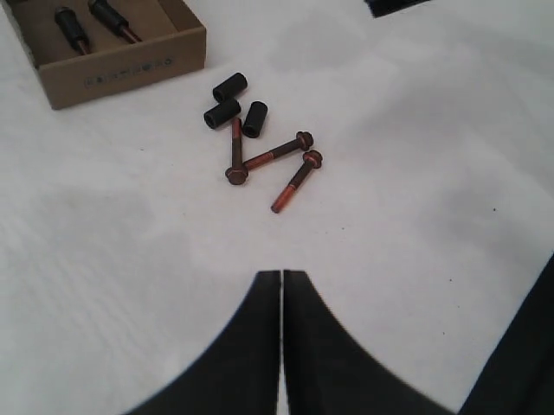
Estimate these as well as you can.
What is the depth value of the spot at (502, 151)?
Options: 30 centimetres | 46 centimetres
46 centimetres

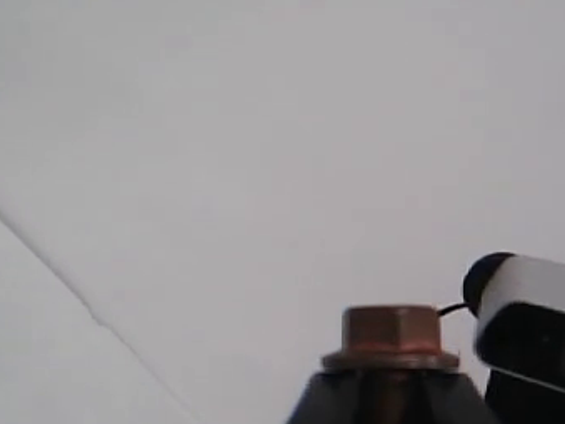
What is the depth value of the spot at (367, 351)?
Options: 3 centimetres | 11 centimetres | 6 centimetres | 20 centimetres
11 centimetres

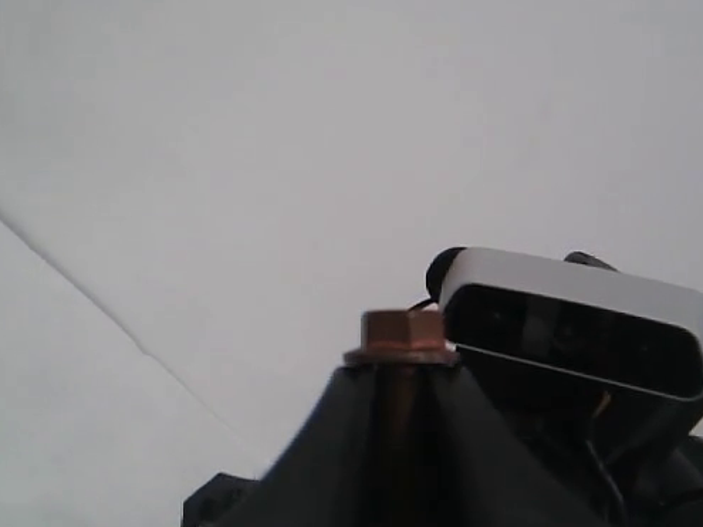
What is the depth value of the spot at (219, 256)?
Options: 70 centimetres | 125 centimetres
70 centimetres

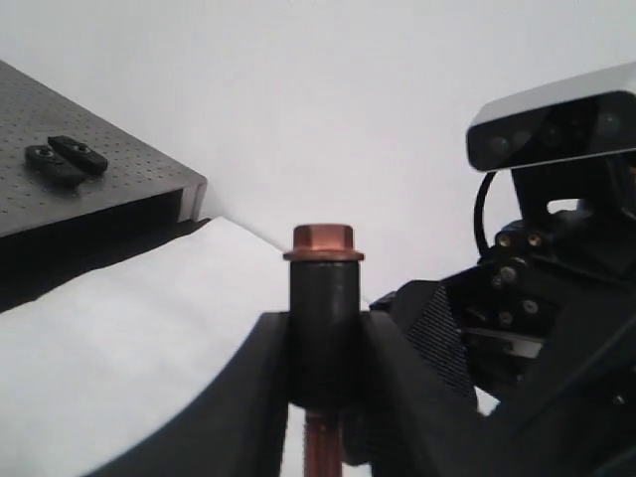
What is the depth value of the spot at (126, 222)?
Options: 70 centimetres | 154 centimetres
70 centimetres

